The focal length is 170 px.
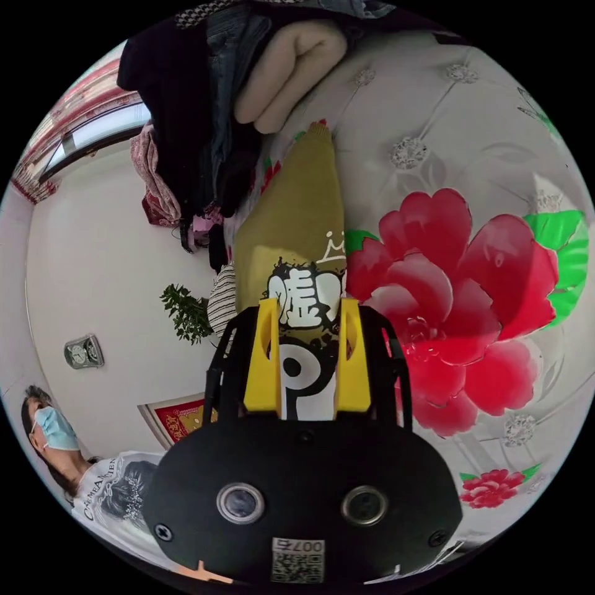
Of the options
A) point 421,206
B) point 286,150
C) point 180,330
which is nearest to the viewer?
point 421,206

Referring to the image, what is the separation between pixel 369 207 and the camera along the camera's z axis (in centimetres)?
12.8

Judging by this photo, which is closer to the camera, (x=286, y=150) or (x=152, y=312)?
(x=286, y=150)

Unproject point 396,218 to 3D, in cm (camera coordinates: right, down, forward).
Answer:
(7.3, -6.3, 10.9)

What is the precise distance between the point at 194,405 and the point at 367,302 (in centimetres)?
170.2

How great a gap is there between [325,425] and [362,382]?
0.026 metres

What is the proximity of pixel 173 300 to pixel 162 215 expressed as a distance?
0.627 meters

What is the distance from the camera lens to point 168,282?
1090 mm

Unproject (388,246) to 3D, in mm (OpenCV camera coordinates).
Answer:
(71, -44, 121)

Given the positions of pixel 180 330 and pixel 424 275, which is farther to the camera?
pixel 180 330

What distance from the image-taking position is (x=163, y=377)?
3.537ft

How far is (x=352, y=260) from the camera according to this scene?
15.8cm

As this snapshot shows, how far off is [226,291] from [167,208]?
0.346 meters

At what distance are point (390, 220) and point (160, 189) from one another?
20.57 inches

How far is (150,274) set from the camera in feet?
3.298

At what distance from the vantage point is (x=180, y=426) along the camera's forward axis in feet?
3.645

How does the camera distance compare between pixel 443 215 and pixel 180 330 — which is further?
pixel 180 330

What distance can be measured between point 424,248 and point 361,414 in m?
0.108

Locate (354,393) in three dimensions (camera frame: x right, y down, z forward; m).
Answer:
(0.022, 0.036, 0.061)

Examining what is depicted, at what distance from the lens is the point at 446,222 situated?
0.256ft

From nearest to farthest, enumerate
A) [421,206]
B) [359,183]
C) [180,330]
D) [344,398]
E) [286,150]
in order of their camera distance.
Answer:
[344,398], [421,206], [359,183], [286,150], [180,330]

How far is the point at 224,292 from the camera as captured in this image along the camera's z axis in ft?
1.939

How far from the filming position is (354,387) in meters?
0.063
